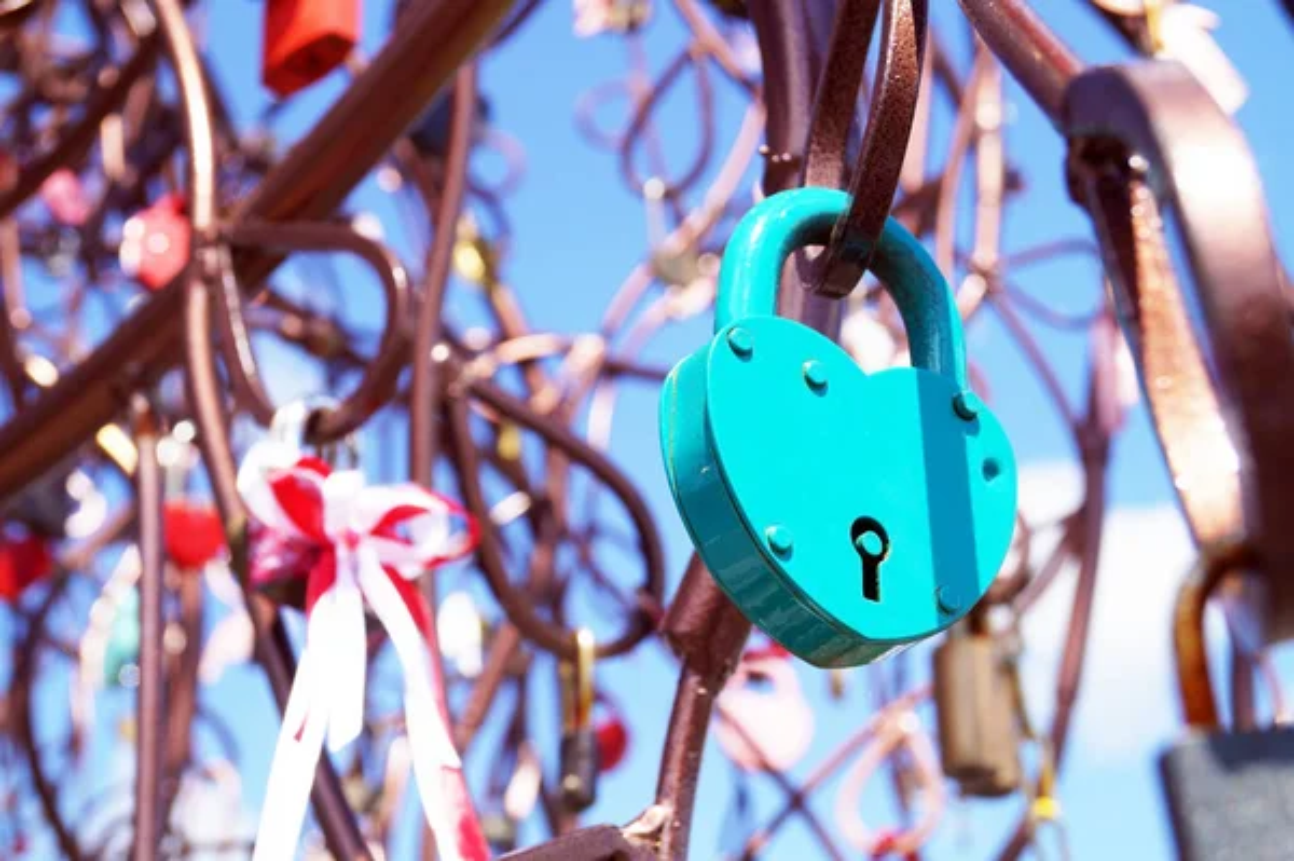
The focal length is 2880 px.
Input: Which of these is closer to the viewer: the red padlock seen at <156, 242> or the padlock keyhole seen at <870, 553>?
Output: the padlock keyhole
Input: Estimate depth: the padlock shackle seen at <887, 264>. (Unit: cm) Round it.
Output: 61 cm
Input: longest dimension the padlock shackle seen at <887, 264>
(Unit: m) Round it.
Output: 0.05 m
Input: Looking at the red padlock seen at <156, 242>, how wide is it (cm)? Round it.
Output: 4 cm
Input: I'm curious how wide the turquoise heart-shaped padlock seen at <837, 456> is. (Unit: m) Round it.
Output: 0.06 m
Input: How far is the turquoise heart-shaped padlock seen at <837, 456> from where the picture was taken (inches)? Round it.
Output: 23 in
